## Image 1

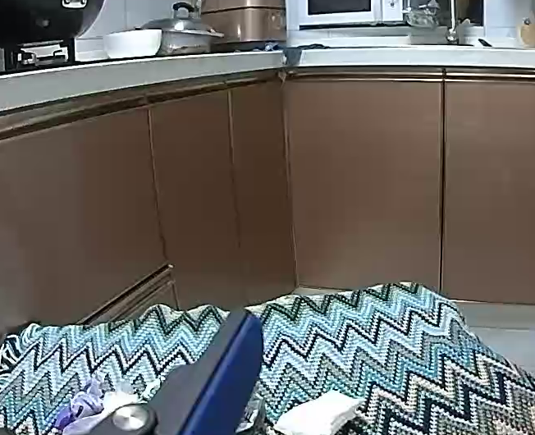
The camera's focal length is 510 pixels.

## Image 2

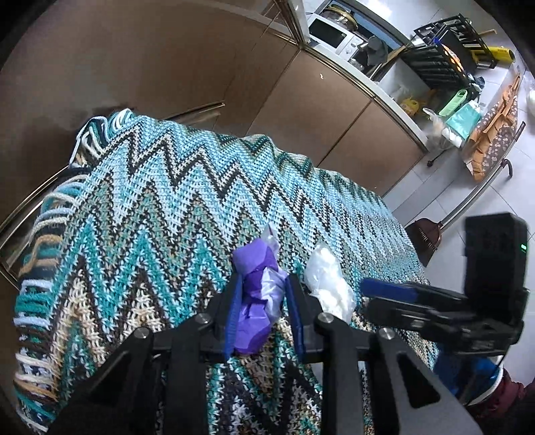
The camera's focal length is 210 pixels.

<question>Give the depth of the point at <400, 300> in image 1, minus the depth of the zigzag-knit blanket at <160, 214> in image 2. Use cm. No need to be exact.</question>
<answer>54</answer>
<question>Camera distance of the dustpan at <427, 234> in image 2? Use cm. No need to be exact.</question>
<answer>70</answer>
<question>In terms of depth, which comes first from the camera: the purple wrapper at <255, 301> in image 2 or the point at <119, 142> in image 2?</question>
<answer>purple wrapper at <255, 301> in image 2</answer>
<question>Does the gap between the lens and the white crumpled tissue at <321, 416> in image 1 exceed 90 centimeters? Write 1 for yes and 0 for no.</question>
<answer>0</answer>
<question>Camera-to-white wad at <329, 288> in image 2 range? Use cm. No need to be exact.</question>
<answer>13</answer>
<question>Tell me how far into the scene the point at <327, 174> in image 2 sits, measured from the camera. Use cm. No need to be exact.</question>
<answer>34</answer>
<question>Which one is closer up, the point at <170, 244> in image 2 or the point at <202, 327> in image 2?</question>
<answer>point at <202, 327> in image 2</answer>
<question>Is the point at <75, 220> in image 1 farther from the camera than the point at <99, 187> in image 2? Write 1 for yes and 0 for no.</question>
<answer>1</answer>
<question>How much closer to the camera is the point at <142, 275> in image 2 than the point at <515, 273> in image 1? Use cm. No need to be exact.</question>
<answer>119</answer>
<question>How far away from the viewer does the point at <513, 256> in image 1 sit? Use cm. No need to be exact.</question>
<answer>127</answer>
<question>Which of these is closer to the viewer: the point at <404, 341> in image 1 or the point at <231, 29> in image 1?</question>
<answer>point at <404, 341> in image 1</answer>
